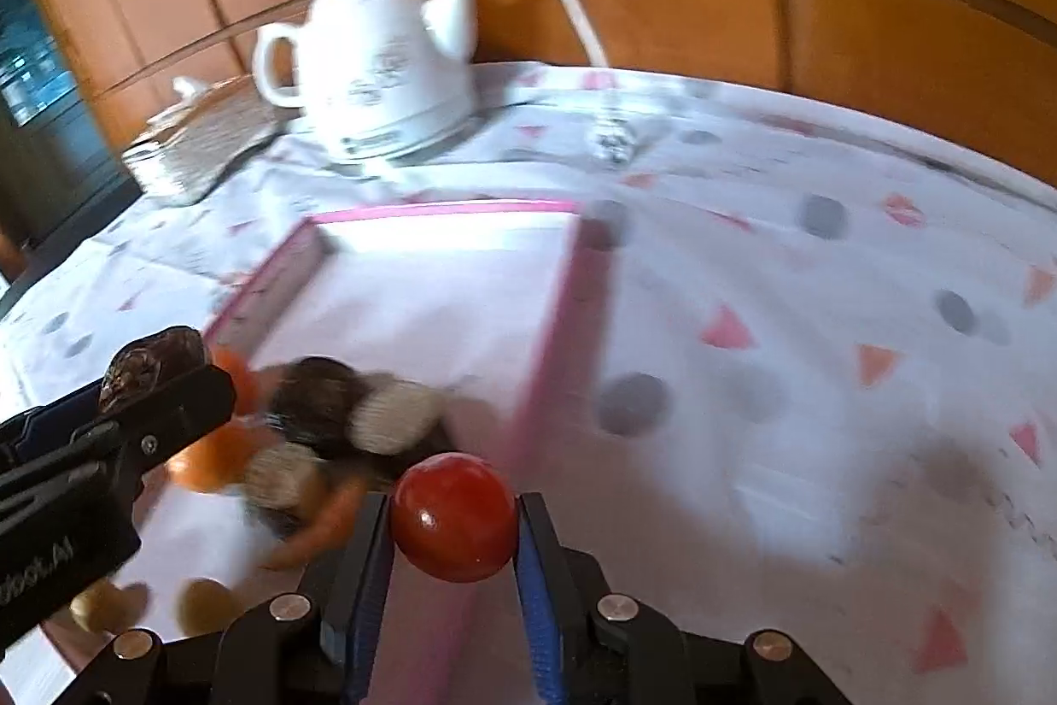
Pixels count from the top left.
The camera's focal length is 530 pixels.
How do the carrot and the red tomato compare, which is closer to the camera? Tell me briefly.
The red tomato.
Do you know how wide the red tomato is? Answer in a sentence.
That'd be about 2.8 centimetres.
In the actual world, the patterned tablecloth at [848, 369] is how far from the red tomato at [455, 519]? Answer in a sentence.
I'd say 19.6 centimetres.
